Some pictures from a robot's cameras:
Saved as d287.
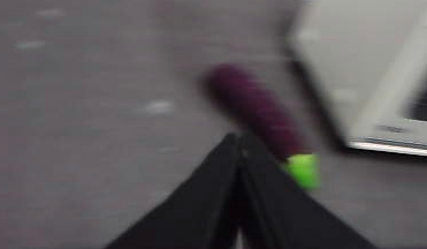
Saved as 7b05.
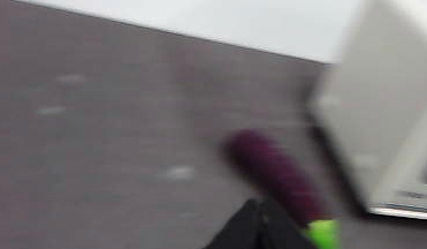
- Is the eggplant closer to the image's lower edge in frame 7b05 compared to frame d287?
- yes
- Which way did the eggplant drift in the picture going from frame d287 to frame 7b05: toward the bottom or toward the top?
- toward the bottom
